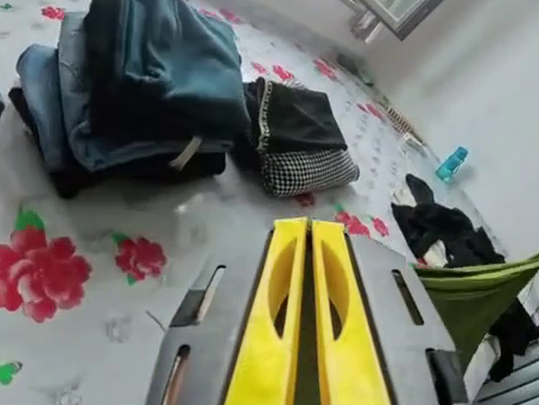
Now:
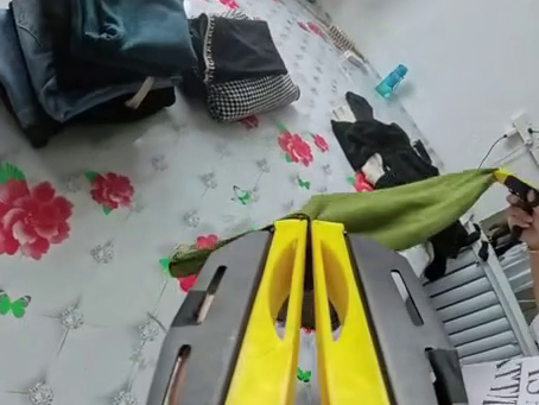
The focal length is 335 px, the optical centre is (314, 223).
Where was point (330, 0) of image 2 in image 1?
[388, 84]
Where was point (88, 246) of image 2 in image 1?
[101, 318]
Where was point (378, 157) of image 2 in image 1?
[440, 244]
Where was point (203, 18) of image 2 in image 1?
[260, 82]
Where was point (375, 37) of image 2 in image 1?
[434, 121]
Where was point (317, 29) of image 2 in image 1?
[376, 111]
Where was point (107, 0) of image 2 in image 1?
[155, 44]
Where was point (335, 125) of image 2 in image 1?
[395, 208]
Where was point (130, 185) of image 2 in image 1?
[162, 255]
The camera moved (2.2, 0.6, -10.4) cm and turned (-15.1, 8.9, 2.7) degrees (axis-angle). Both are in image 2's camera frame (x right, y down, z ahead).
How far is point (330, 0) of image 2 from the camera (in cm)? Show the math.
Match in image 1: (388, 84)
Lens distortion: too large to triangulate
Estimated depth: about 191.6 cm
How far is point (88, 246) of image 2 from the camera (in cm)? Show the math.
Match in image 1: (101, 318)
Lens distortion: too large to triangulate
Estimated depth: about 47.1 cm
